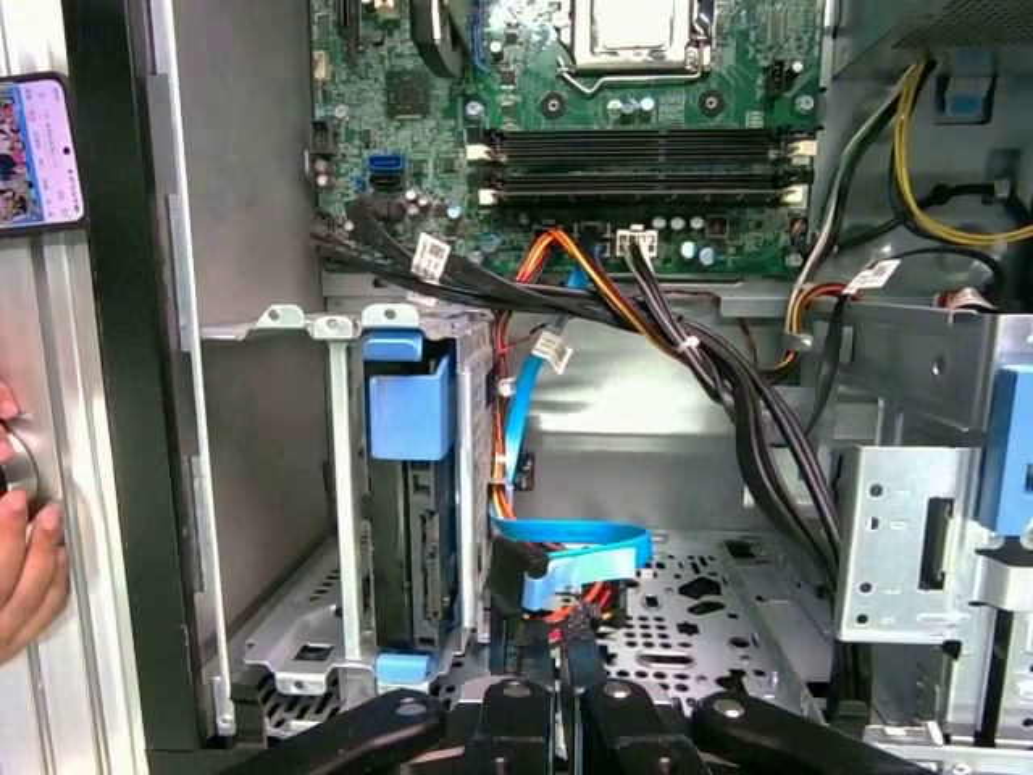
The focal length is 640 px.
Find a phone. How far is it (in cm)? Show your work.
Location: (41, 186)
Edges: (42, 73), (42, 231)
Size in pixels = 231 - 73 = 158 px
True size: about 8.1 cm
Depth = focal length * true size / size in pixels = 640 * 8.1 / 158 = 32.8 cm
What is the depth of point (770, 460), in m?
0.231
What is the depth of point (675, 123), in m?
0.304
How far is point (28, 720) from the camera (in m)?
0.408
